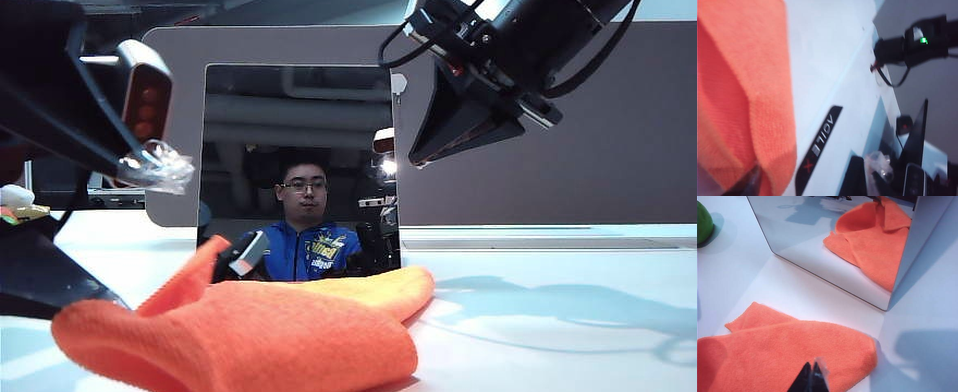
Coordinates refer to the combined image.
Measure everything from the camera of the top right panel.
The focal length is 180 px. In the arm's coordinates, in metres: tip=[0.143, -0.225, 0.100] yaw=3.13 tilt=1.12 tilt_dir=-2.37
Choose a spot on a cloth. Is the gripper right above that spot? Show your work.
Cloth: pixel (742, 94)
Where the gripper would land: (763, 164)
Offset right in the image ~ -0.014 m
Offset up in the image ~ 0.044 m
Image right, in the arm's axes = (cos(yaw), sin(yaw)) = (cos(3.13), sin(3.13)) = (-1.000, 0.012)
Image up, in the arm's axes = (-sin(yaw), cos(yaw)) = (-0.012, -1.000)
Move = offset right * image right + offset up * image up = -0.014 * (-1.000, 0.012) + 0.044 * (-0.012, -1.000) = (0.013, -0.044) m
New position = tip + move = (0.143, -0.225) + (0.013, -0.044) = (0.156, -0.269) m
Length of the move = sqrt(0.013**2 + (-0.044)**2) = 0.046 m
Lined up (within 0.02 m)? 0.046 >= 0.02, so no
